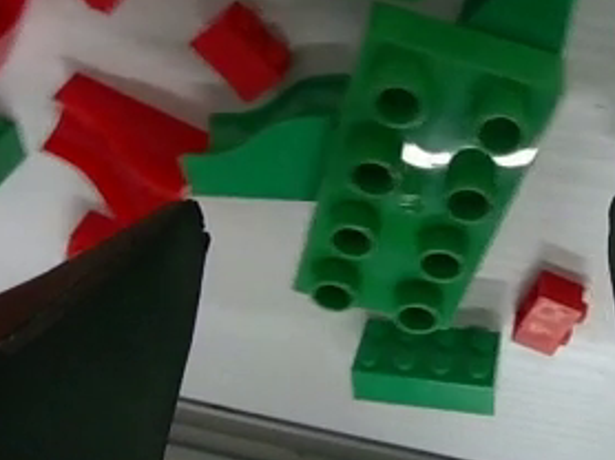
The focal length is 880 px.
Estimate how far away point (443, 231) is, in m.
0.150
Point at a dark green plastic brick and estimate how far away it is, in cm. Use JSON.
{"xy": [443, 370], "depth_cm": 18.9}
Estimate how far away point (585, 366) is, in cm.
20.1
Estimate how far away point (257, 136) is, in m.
0.159
